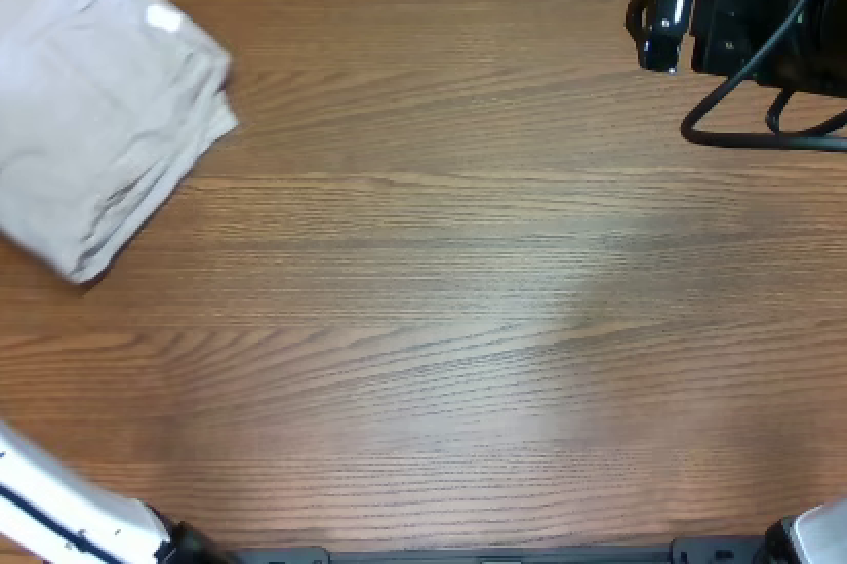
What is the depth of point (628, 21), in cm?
57.2
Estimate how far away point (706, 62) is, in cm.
49.2
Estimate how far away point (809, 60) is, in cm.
46.0
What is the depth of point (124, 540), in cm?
64.4
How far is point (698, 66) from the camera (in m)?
0.498
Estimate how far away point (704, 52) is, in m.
0.492
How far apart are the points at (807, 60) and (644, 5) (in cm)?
12.1
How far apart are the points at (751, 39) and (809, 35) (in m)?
0.043
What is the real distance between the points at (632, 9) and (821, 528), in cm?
37.4
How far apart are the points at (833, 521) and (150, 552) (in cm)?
46.6
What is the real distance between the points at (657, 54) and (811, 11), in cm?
8.9
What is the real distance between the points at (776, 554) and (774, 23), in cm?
43.0
